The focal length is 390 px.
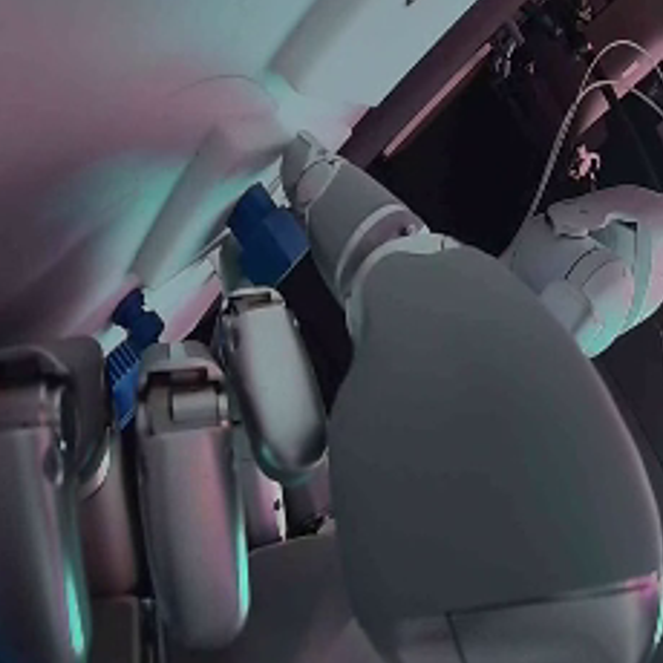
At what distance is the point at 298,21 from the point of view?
0.084 metres

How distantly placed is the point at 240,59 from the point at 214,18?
0.019 meters

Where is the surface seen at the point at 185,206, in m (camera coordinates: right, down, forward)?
(-0.042, -0.028, 0.104)

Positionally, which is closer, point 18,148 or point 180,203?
point 18,148

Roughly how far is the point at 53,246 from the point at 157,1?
47mm

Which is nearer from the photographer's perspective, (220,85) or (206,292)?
(220,85)

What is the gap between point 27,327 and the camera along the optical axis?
0.263 ft

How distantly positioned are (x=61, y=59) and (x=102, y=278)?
0.070 meters

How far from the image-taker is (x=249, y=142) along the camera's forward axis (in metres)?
0.101

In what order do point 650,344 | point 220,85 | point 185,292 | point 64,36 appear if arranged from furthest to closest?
point 650,344 > point 185,292 > point 220,85 > point 64,36

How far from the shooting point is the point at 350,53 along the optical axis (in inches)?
3.98

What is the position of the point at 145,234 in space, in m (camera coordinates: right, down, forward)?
(-0.056, -0.023, 0.108)

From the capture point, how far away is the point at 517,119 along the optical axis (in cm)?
202.9

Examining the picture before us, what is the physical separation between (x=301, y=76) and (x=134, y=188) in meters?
0.048

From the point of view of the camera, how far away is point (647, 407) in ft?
5.250

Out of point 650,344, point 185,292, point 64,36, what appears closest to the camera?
point 64,36

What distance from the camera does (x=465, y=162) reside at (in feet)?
7.450

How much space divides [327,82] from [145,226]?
6.3 centimetres

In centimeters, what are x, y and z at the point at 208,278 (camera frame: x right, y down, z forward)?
(-7.8, -2.6, 23.8)

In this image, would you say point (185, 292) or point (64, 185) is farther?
point (185, 292)

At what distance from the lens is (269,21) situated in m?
0.075

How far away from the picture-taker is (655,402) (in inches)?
61.95

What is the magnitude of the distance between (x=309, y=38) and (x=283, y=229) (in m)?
0.051
